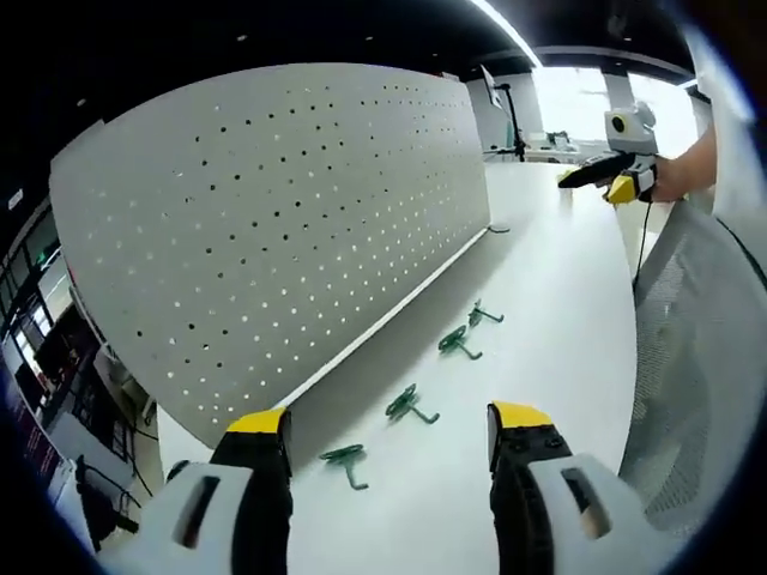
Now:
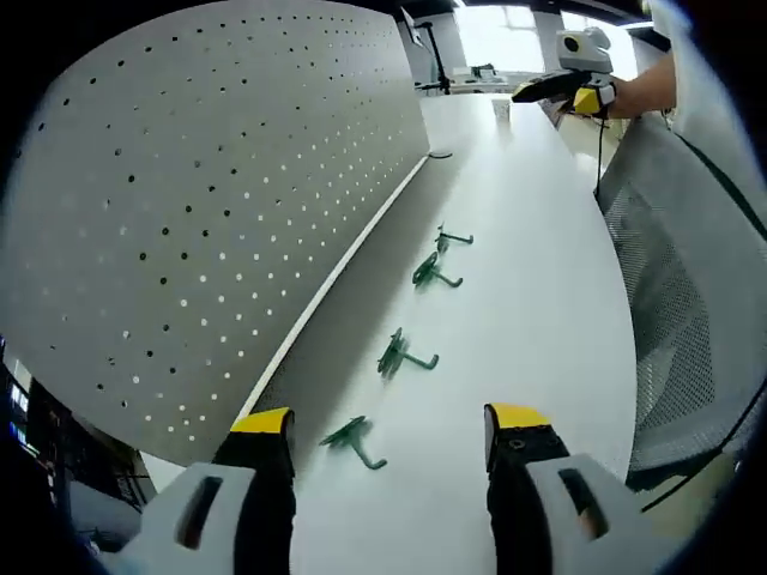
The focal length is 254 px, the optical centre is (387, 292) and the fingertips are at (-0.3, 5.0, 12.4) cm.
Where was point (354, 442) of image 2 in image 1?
[347, 465]
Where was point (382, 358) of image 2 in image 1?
[393, 404]
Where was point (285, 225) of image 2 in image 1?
[342, 277]
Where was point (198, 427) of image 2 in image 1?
[224, 414]
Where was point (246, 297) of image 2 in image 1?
[296, 328]
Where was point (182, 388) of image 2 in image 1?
[222, 381]
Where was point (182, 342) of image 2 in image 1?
[234, 346]
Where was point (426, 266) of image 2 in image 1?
[452, 337]
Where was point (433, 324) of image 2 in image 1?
[445, 387]
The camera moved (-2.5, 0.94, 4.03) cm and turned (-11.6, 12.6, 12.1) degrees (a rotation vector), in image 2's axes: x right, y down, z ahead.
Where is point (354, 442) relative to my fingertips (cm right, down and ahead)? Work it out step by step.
In image 1: (347, 465)
Lens distortion: too large to triangulate
Estimated depth: about 17.6 cm
Right of the camera: about -2.6 cm
Down from the camera: about 12.0 cm
Offset = (right, down, depth) - fingertips = (-2.6, 12.0, 17.6) - (-0.3, 5.0, 12.4) = (-2.3, 7.0, 5.2) cm
Would the fingertips close on that exact spot? no
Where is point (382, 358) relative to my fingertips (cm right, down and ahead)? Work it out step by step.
In image 1: (393, 404)
Lens distortion: too large to triangulate
Estimated depth: about 20.8 cm
Right of the camera: about -0.4 cm
Down from the camera: about 5.6 cm
Offset = (right, down, depth) - fingertips = (-0.4, 5.6, 20.8) - (-0.3, 5.0, 12.4) = (-0.1, 0.6, 8.4) cm
Would the fingertips close on that exact spot? no
